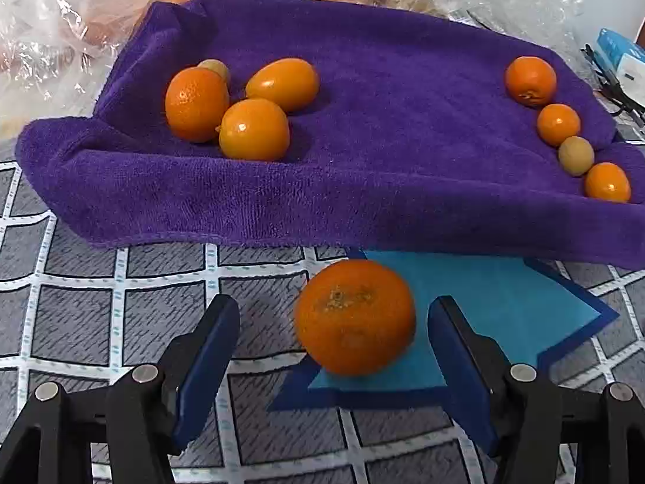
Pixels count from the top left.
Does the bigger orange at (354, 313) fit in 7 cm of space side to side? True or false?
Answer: True
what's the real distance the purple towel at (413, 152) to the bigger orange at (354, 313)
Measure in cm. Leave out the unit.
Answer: 11.9
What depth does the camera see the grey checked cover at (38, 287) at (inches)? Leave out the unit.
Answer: 4.6
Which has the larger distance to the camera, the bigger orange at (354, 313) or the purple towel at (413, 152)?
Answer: purple towel
